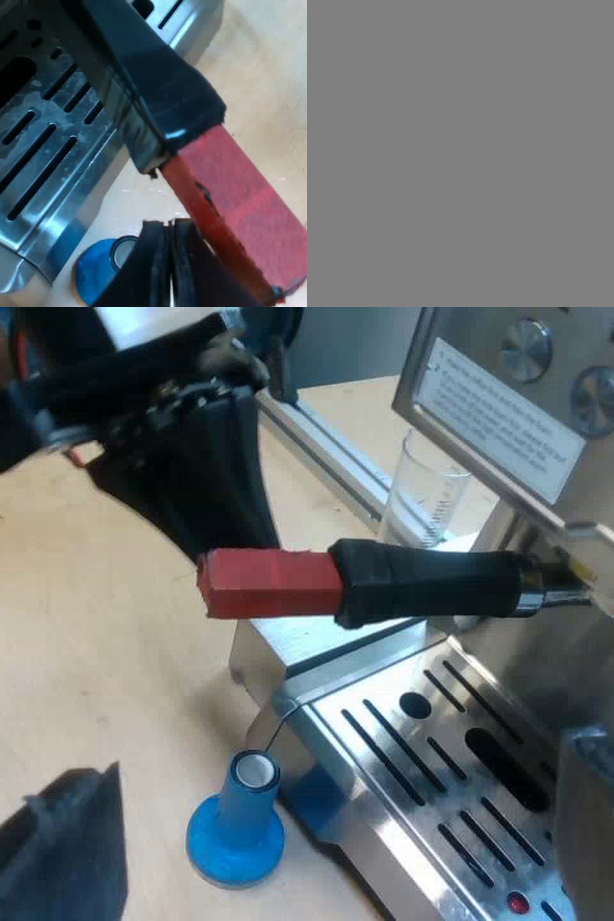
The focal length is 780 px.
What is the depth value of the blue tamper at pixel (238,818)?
37 cm.

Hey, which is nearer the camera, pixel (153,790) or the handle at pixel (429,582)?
The handle at pixel (429,582).

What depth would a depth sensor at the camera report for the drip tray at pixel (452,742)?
42 cm.

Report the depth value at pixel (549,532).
26 cm.

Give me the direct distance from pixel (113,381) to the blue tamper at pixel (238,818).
21 cm.

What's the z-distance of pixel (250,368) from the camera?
34 cm.

